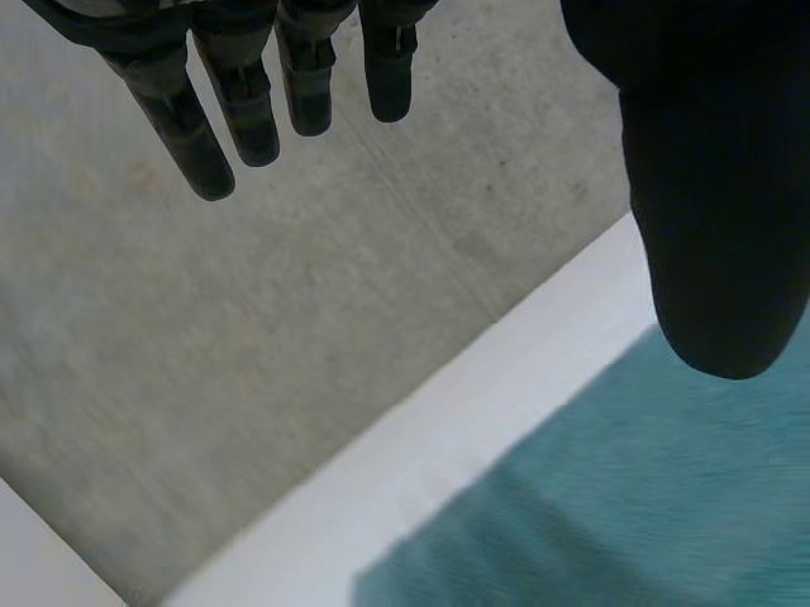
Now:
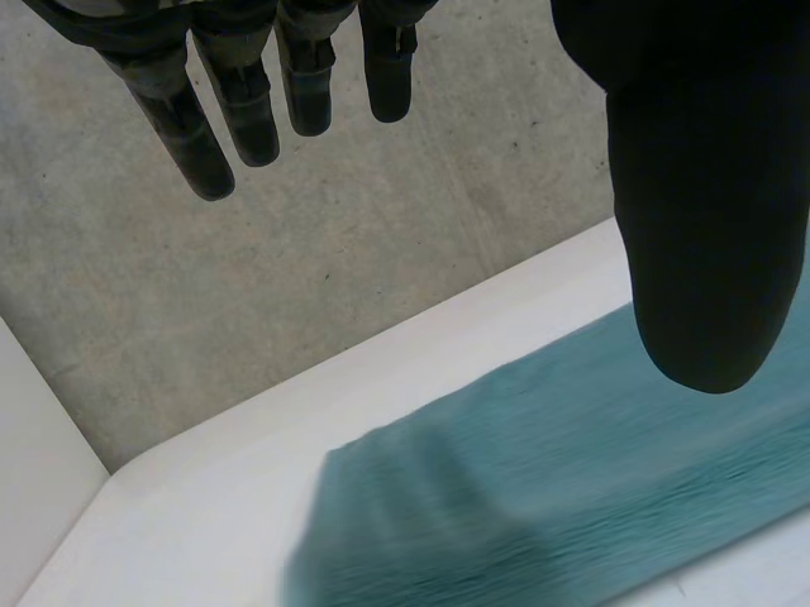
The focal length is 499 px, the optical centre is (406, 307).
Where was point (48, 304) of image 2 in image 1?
[52, 453]
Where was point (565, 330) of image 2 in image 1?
[593, 369]
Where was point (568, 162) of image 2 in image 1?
[545, 193]
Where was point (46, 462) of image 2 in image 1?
out of view
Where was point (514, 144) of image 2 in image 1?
[488, 188]
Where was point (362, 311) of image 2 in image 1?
[375, 386]
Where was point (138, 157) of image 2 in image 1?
[119, 284]
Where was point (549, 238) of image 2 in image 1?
[544, 270]
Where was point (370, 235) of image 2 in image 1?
[366, 309]
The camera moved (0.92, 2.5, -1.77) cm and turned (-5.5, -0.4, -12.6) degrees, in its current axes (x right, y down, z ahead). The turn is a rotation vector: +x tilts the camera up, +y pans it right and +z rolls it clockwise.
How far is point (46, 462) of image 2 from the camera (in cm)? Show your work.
Match in image 1: out of view, so can't triangulate
Depth: about 52.2 cm
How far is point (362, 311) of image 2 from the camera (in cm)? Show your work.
Match in image 1: (375, 386)
Lens distortion: small
Without the rotation = (375, 386) rotated by (5.5, 0.4, 12.6) degrees = (368, 330)
Shift in y = 330 - 311 = 19 px
Pixels from centre = 330 - 307 = 23 px
Depth = (focal length * move down - pixels from centre * move ahead) / shift = (499 * 2.5 - 23 * (-1.77)) / 19 = (1247.5 - (-40.71)) / 19 = 1288.21 / 19 = 67.8 cm
